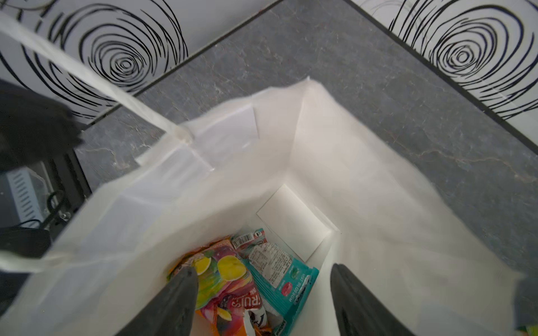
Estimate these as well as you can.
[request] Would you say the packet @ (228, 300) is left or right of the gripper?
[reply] left
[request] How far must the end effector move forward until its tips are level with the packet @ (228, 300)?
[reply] 6.2 centimetres
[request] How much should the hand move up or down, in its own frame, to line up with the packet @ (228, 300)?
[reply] down: 12.8 centimetres
